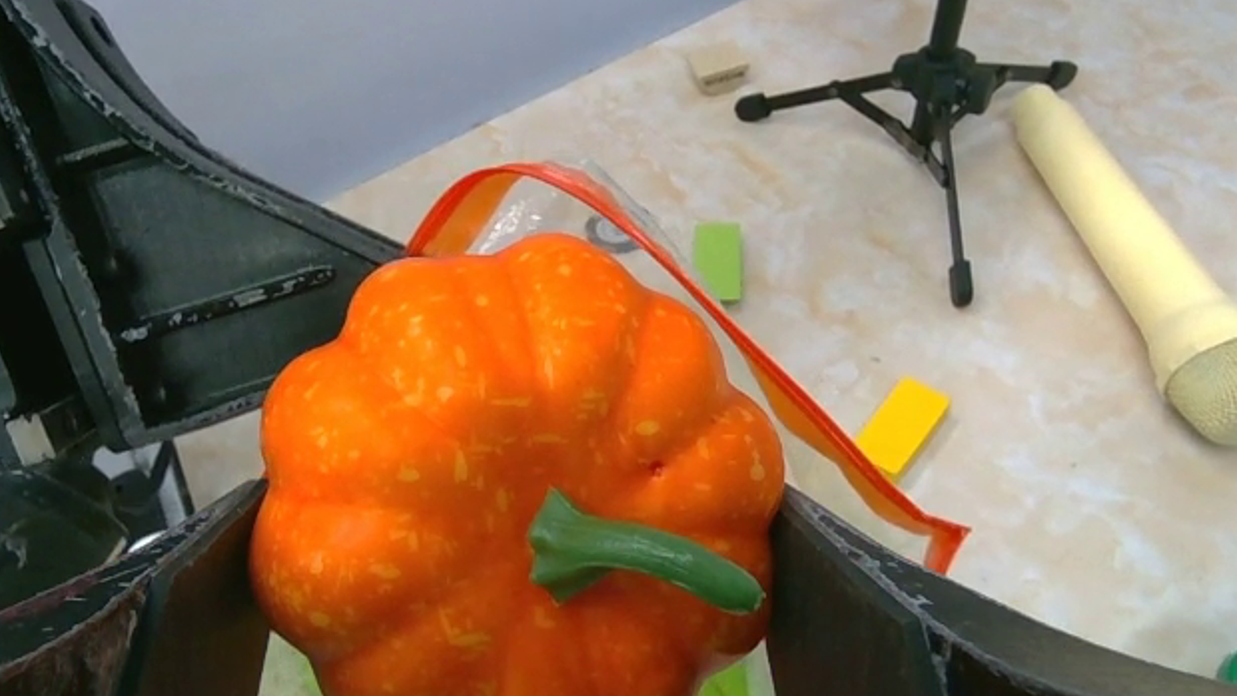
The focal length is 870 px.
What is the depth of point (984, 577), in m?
0.361
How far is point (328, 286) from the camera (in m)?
0.197
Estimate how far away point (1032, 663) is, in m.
0.074
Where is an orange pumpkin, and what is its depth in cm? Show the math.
Pixel: (511, 565)
Edge pixels: (328, 346), (703, 681)
Size in pixels = sqrt((703 - 328)**2 + (681 - 346)**2) = 503 px
Real size ~ 7.0 cm
Distance = focal length * real size / size in pixels = 870 * 7.0 / 503 = 12.1 cm
